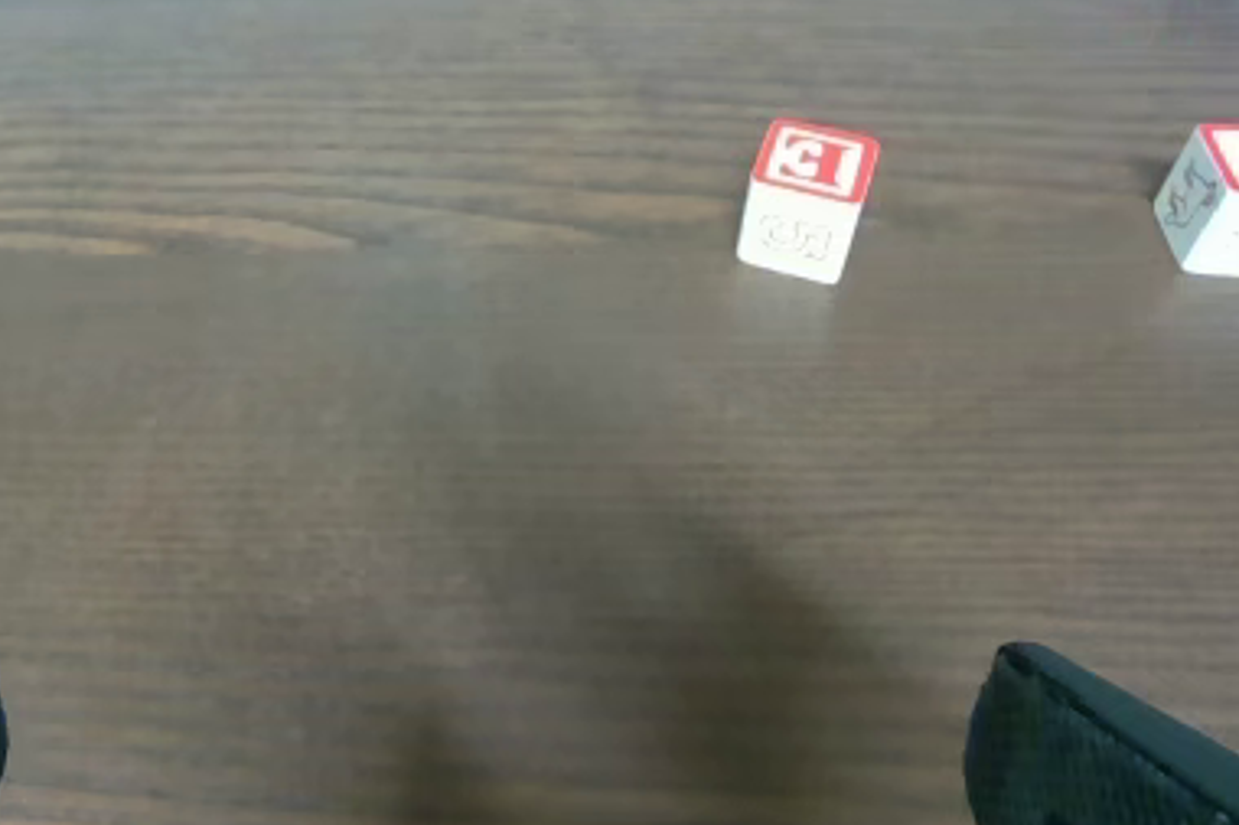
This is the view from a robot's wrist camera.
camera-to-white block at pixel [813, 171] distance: 11.2 inches
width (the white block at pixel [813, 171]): 1.1 inches
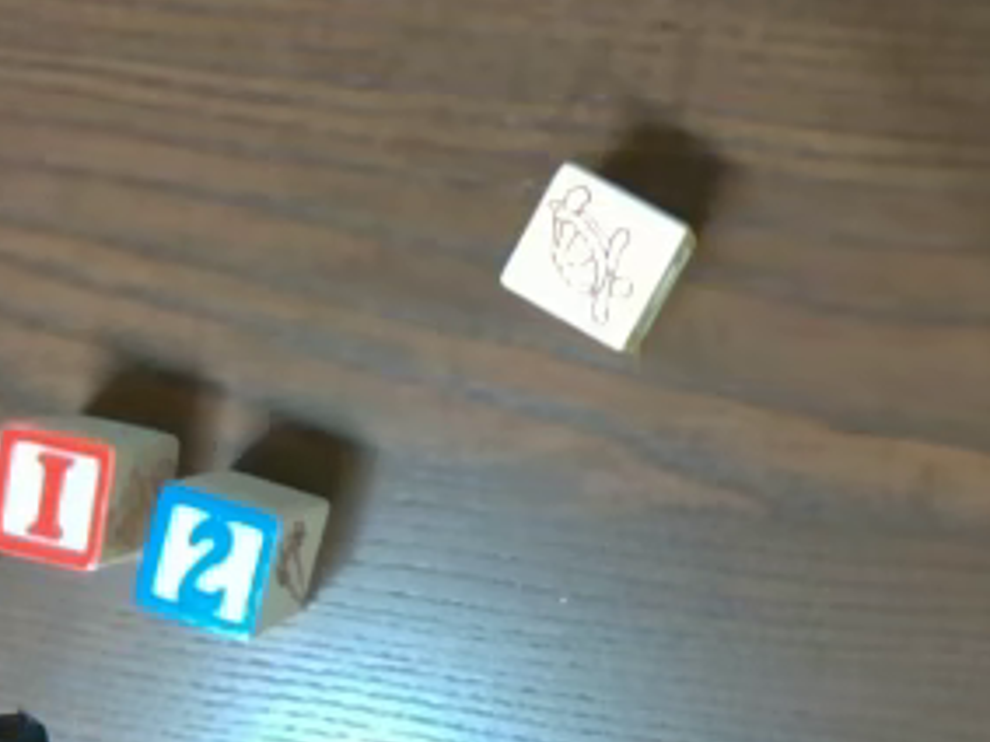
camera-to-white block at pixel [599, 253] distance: 9.4 inches
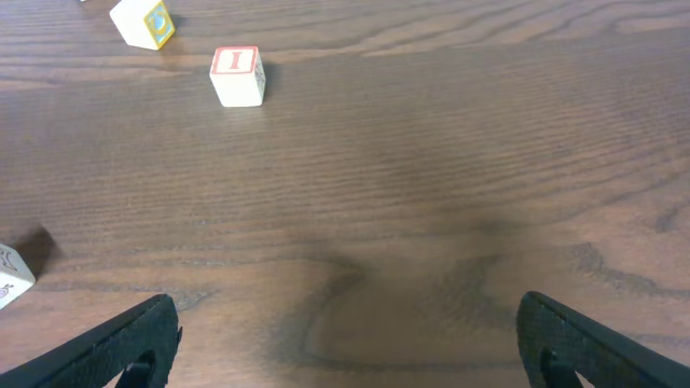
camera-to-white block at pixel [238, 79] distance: 9.3 inches
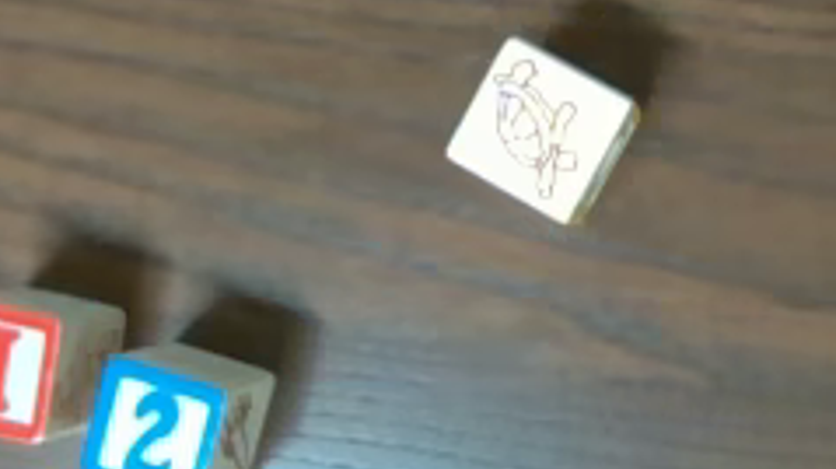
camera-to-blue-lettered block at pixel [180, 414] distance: 9.9 inches
